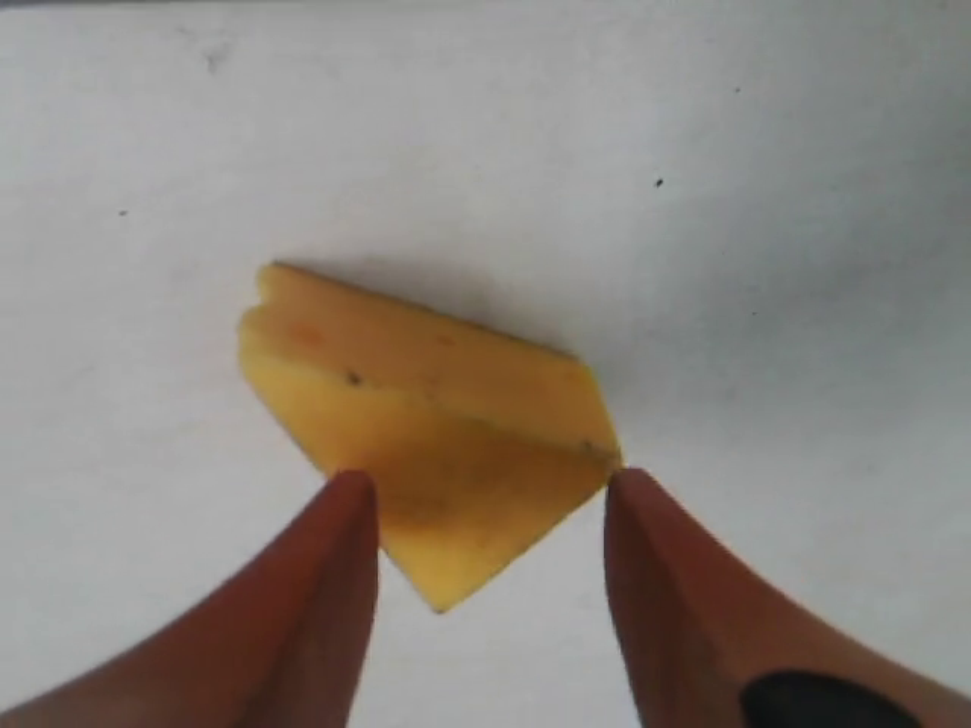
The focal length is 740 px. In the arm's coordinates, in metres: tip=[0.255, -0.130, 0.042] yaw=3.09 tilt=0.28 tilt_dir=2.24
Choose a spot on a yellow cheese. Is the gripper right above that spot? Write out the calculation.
Yellow cheese: pixel (480, 431)
Where the gripper would land: (481, 482)
Offset right in the image ≈ 0.000 m
Offset up in the image ≈ 0.010 m
Image right, in the arm's axes = (cos(yaw), sin(yaw)) = (cos(3.09), sin(3.09)) = (-0.999, 0.052)
Image up, in the arm's axes = (-sin(yaw), cos(yaw)) = (-0.052, -0.999)
Move = offset right × image right + offset up × image up = 0.000 × (-0.999, 0.052) + 0.010 × (-0.052, -0.999) = (-0.001, -0.010) m
New position = tip + move = (0.255, -0.130) + (-0.001, -0.010) = (0.254, -0.140) m
Distance to move = √((-0.001)² + (-0.010)²) = 0.010 m
Lined up (within 0.02 m)? 0.010 < 0.02, so yes
